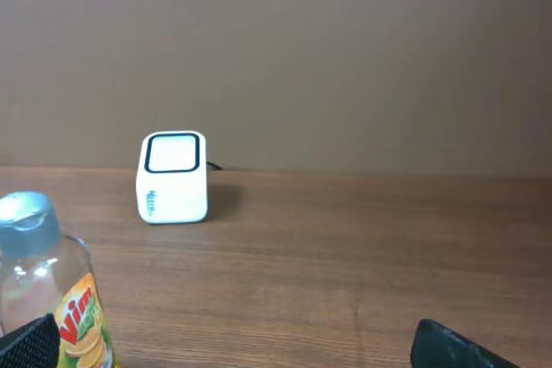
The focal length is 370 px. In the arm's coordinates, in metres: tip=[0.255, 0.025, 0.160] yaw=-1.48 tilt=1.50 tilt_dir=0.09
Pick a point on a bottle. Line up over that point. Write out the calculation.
Bottle: pixel (43, 281)
Spot straight below the gripper: below the picture
Gap right in the picture ~ -0.105 m
Gap up in the picture ~ 0.087 m
Picture right, in the arm's axes = (cos(yaw), sin(yaw)) = (cos(-1.48), sin(-1.48)) = (0.091, -0.996)
Picture up, in the arm's axes = (-sin(yaw), cos(yaw)) = (0.996, 0.091)
Move = gap right * picture right + gap up * picture up = -0.105 * (0.091, -0.996) + 0.087 * (0.996, 0.091) = (0.077, 0.112) m
Target = tip + move = (0.255, 0.025) + (0.077, 0.112) = (0.332, 0.137) m
Distance to move = sqrt(0.077**2 + 0.112**2) = 0.136 m
Already lined up (within 0.02 m)? 0.136 >= 0.02, so no
